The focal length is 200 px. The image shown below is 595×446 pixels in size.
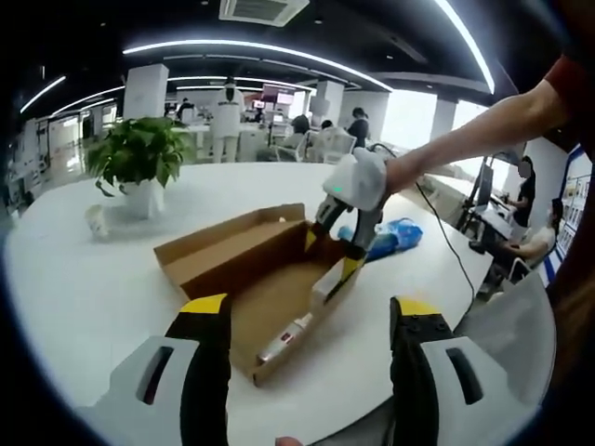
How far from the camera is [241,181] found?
0.819 metres

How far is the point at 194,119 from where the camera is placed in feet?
13.837

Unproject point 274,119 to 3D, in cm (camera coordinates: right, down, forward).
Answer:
(-58.2, -179.4, 333.8)

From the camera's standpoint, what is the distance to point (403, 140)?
4.855 meters

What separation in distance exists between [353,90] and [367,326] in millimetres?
7474

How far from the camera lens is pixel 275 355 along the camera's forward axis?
20.5 cm

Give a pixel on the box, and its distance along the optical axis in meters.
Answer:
(279, 289), 0.350 meters

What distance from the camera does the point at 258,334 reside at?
0.260 m

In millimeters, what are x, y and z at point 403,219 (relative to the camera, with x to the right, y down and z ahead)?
(307, 13, 572)

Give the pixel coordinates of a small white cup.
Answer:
(95,220)

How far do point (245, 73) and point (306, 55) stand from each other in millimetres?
2535

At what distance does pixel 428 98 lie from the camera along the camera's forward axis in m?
3.933

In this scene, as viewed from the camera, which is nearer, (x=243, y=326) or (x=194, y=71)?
(x=243, y=326)

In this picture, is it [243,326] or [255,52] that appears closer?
[243,326]

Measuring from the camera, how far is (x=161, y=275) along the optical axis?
30.8 cm

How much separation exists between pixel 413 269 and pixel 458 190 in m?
2.054

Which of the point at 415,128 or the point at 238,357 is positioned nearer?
the point at 238,357

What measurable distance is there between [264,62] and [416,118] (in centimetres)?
457.1

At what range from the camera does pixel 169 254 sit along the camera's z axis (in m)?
0.318
